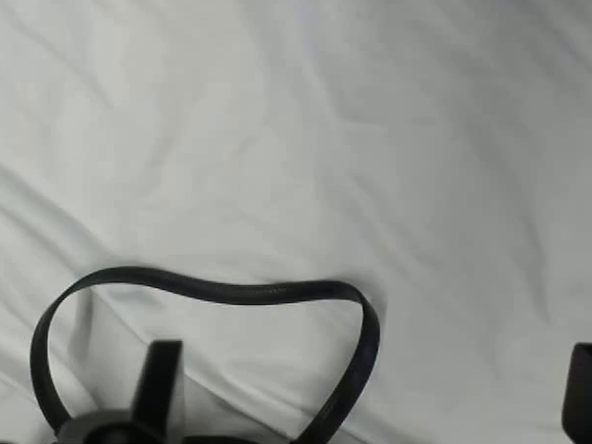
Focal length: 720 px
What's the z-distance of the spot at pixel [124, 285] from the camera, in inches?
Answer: 19.9 in.
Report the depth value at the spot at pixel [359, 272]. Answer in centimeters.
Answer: 48.4 cm.
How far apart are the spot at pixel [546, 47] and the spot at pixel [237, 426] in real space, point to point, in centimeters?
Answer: 32.1 cm.
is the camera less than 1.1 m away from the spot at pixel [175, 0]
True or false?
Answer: True.
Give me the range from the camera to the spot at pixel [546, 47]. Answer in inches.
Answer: 17.9 in.
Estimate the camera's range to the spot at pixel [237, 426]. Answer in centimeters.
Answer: 50.7 cm.
